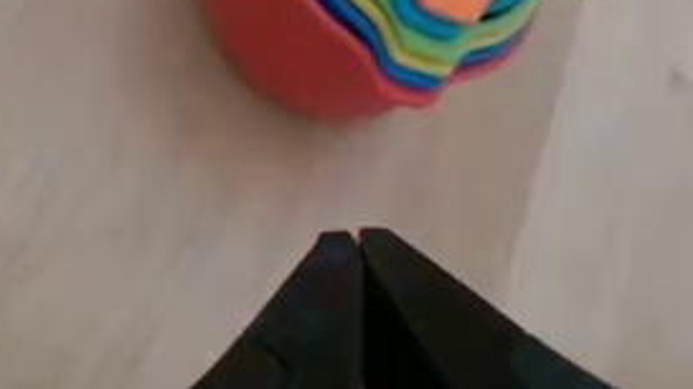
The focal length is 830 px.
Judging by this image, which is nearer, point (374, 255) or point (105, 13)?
point (374, 255)

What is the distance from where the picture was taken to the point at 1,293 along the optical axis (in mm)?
185

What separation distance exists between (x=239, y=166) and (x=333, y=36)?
5.2 cm

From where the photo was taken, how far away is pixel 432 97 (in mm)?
197

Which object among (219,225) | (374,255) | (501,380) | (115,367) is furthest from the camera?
(219,225)

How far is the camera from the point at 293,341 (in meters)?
0.074

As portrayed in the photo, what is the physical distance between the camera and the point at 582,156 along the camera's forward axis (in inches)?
11.51

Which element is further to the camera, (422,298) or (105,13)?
(105,13)

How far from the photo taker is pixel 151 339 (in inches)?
7.90

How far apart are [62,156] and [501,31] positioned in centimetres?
11.2

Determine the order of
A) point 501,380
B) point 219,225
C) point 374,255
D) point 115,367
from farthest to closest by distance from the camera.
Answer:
1. point 219,225
2. point 115,367
3. point 374,255
4. point 501,380

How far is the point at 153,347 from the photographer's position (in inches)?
7.89

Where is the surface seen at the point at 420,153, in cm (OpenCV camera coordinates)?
(2.2, -1.3, 25.7)

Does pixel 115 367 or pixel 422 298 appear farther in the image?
pixel 115 367

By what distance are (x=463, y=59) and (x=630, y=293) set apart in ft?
0.424

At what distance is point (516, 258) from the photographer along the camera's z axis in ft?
0.873

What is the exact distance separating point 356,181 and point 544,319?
0.075 metres

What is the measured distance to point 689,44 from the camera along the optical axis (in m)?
0.340

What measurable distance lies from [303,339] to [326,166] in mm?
165

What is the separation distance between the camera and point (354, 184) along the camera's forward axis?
9.49 inches

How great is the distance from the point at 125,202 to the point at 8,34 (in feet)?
0.169

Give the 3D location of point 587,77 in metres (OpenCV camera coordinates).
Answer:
(0.087, -0.043, 0.304)

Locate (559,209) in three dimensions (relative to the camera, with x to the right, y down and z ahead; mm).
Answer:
(70, 4, 281)
